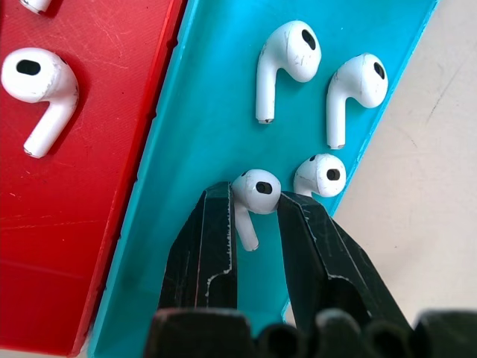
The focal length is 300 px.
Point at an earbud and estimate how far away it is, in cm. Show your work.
Pixel: (35, 74)
Opposite edges: (28, 48), (57, 136)
Apparent span = sqrt((57 - 28)^2 + (136 - 48)^2) = 93 px
True span: about 2.4 cm
Distance = focal length * true span / apparent span = 300 * 2.4 / 93 = 7.7 cm
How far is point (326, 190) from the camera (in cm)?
9.7
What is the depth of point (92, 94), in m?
0.09
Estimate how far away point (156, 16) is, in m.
0.08
